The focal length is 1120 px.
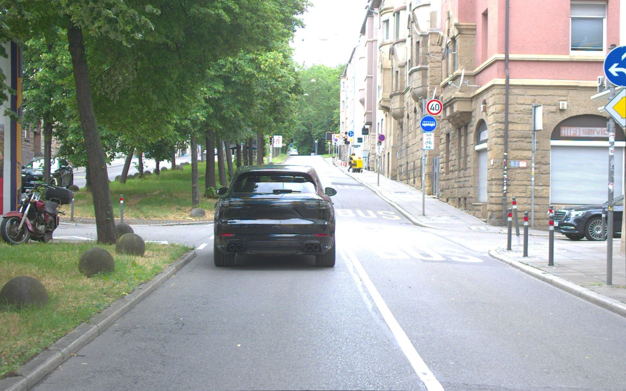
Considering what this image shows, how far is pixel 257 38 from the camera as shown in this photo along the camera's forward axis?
70.4 feet

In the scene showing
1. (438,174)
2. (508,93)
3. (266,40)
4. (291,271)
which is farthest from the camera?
(438,174)

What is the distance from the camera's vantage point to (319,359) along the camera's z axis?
30.5 ft

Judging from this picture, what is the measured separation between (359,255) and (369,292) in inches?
266

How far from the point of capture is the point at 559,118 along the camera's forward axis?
120ft

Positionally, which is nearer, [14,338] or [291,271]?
[14,338]

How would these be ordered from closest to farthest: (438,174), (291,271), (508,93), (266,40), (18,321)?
1. (18,321)
2. (291,271)
3. (266,40)
4. (508,93)
5. (438,174)

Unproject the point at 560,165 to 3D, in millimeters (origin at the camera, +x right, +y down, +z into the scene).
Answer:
(8164, -849, 36540)

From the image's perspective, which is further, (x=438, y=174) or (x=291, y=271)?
(x=438, y=174)

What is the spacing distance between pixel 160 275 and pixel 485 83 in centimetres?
2744

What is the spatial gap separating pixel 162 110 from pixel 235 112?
1372 cm

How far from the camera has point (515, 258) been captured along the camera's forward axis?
21.6 meters

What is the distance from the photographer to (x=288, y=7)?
75.4 feet

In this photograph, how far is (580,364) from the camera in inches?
372

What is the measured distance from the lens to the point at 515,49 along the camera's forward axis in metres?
36.5

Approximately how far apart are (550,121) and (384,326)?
25.6m

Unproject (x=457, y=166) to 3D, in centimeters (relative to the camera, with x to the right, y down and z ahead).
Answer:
(637, -107, 4839)

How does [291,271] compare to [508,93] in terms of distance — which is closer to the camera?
[291,271]

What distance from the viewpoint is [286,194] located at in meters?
17.2

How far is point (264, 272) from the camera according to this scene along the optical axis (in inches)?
687

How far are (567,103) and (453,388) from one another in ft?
97.1

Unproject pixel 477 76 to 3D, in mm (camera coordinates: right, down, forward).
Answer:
(6158, -4227, 41227)

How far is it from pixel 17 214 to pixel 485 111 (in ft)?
78.2
